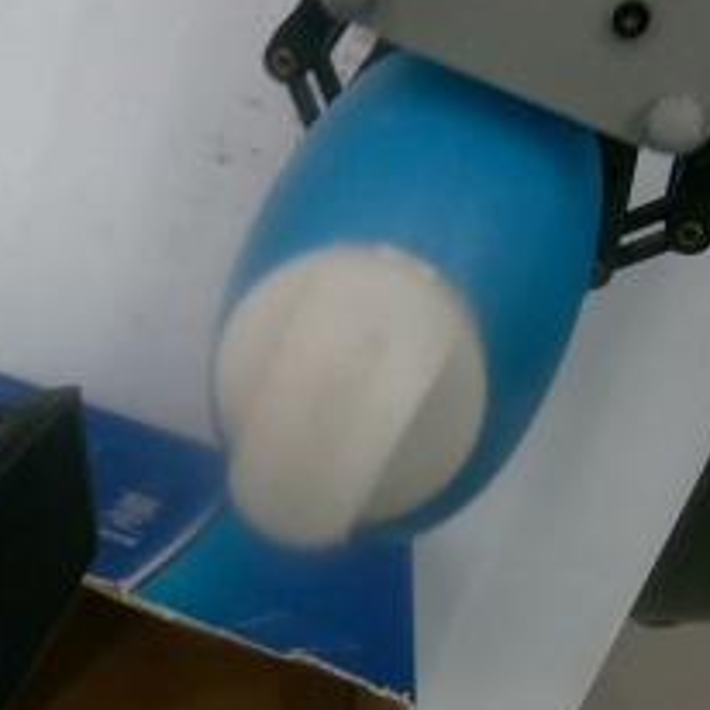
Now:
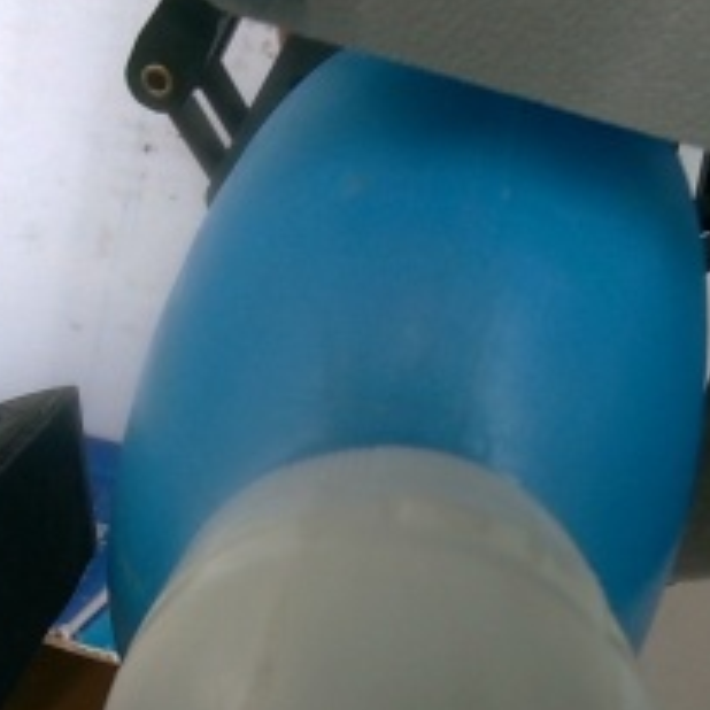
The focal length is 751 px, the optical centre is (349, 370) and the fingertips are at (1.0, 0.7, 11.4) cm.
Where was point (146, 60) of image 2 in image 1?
[279, 46]
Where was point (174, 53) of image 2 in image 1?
[298, 44]
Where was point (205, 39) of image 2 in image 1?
[320, 38]
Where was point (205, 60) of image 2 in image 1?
[318, 52]
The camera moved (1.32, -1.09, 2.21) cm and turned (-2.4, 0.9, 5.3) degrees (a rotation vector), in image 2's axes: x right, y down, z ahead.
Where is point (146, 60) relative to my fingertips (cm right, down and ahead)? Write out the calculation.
In image 1: (279, 46)
Lens distortion: small
With the camera's turn undone = (279, 46) rotated by (2.4, -0.9, -5.3) degrees = (234, 16)
Parallax in x = 234 − 146 = 88 px
Pixels from centre = 234 − 349 = -115 px
Depth = (focal length × move right − pixels from centre × move ahead) / parallax = (751 × 1.32 − (-115) × 2.21) / 88 = (991.32 − (-254.15)) / 88 = 1245.47 / 88 = 14.2 cm
Right of the camera = (x − centre x) × depth / focal length = (146 − 349) × 14.2 / 751 = -3.8 cm
Down from the camera = (y − centre y) × depth / focal length = (60 − 370) × 14.2 / 751 = -5.9 cm
Offset = (right, down, depth) − fingertips = (-3.8, -5.9, 14.2) − (1.0, 0.7, 11.4) = (-4.8, -6.6, 2.8) cm
Between the fingers? no
